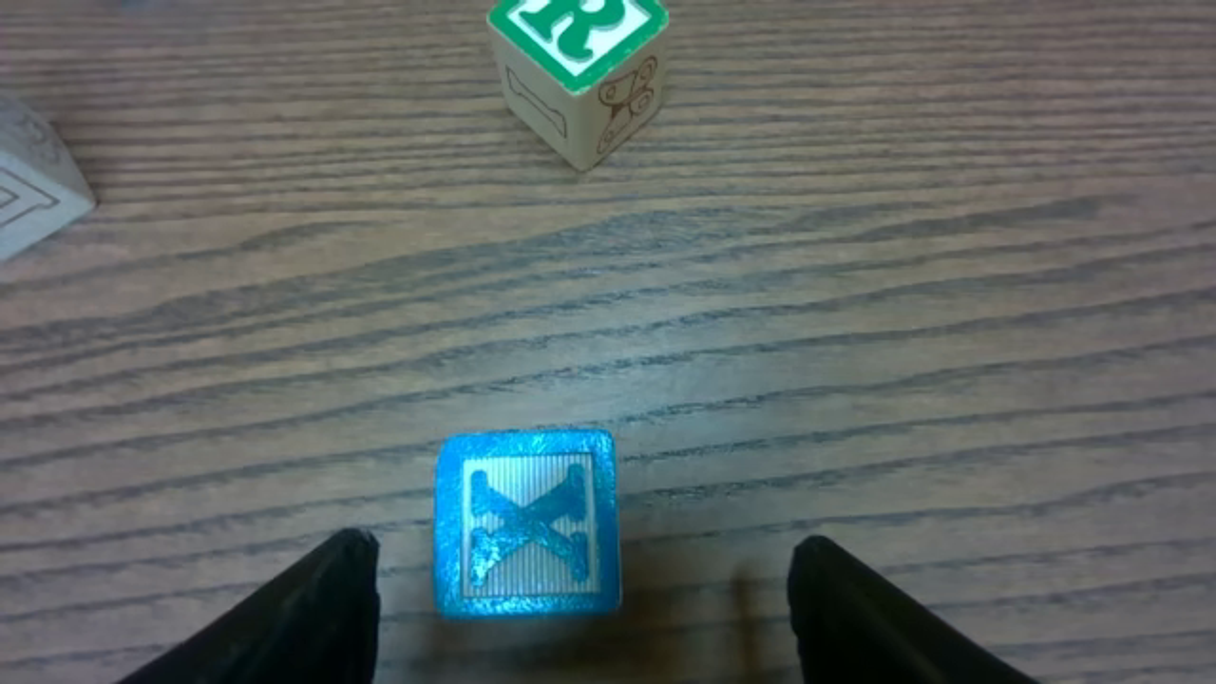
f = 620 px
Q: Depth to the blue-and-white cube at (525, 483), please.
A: 10.4 centimeters
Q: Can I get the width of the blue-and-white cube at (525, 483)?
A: 3.0 centimeters
